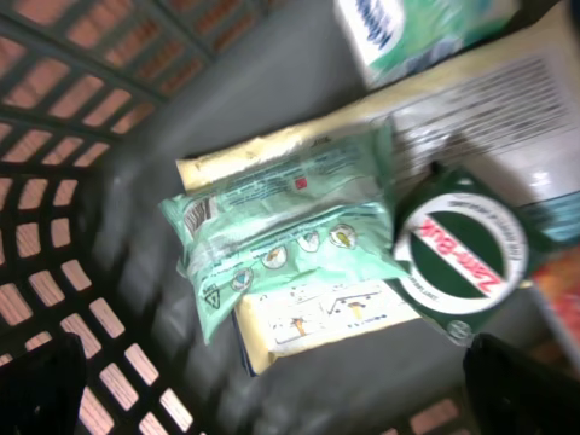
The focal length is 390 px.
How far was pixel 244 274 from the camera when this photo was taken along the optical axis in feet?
0.602

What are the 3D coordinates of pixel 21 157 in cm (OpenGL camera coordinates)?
(-12.9, 2.9, -18.1)

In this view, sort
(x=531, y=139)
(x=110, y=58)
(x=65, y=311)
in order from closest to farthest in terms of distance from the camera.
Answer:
1. (x=110, y=58)
2. (x=531, y=139)
3. (x=65, y=311)

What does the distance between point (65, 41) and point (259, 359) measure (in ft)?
0.591

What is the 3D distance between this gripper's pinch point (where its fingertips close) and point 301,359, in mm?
161

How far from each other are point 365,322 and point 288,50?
15.6cm

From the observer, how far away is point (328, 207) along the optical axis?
0.174m

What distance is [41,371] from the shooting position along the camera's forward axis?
0.076 metres

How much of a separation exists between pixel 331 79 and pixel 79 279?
192mm

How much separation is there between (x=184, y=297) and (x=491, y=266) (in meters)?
0.176

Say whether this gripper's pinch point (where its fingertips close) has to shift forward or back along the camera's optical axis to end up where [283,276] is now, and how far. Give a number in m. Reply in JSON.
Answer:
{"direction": "forward", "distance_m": 0.087}

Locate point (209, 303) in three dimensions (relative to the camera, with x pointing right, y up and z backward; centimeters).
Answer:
(-3.9, -4.1, -18.6)

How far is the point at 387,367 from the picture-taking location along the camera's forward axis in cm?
23.8

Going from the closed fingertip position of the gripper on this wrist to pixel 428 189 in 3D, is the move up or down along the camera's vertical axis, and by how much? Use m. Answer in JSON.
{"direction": "up", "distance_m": 0.047}

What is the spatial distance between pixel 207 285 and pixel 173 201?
5.0 cm

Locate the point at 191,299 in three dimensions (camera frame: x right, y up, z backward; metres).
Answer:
(-0.064, -0.053, -0.250)

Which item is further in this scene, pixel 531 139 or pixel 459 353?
pixel 459 353

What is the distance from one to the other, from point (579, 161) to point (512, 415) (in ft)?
0.514

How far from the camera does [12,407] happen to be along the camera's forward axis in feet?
0.226

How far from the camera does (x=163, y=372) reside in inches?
9.61

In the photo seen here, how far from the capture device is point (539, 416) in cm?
6.9

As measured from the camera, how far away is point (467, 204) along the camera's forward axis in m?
0.174

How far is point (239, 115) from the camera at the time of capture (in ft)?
0.755

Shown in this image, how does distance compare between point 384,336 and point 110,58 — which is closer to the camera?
point 110,58

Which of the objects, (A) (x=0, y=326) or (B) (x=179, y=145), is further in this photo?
(B) (x=179, y=145)

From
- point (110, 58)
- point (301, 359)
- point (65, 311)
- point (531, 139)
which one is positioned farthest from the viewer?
point (301, 359)

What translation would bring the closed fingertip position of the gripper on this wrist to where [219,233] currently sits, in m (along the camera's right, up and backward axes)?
(-0.028, 0.026, -0.090)
